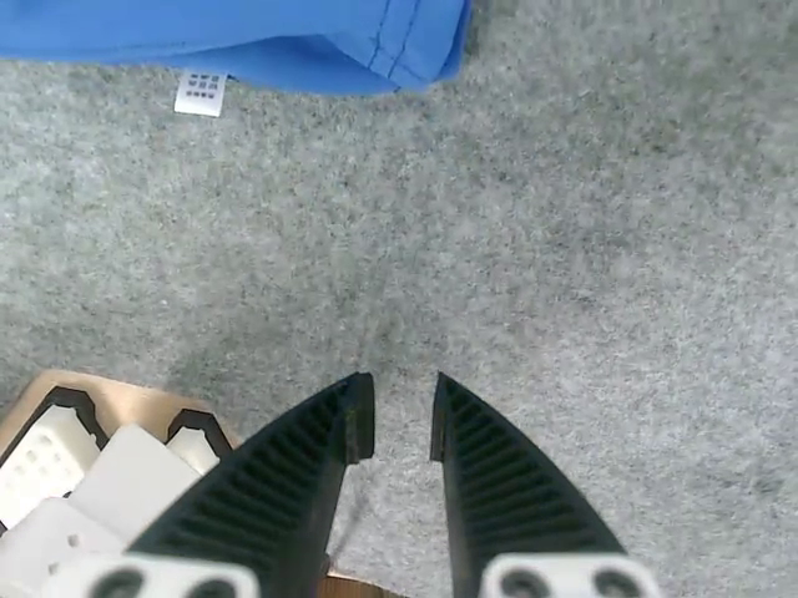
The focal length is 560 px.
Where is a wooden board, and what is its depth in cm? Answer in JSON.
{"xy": [119, 401], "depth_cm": 24.9}
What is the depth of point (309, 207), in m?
0.21
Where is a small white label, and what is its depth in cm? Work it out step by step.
Position in the image: (200, 89)
Edge pixels: (176, 91), (222, 96)
Size in pixels = √((222 - 176)² + (96 - 91)²) = 46 px
Real size ≈ 1.6 cm
Distance = focal length · real size / size in pixels = 560 · 1.6 / 46 = 19.5 cm
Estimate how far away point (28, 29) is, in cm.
16.1
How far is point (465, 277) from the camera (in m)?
0.22
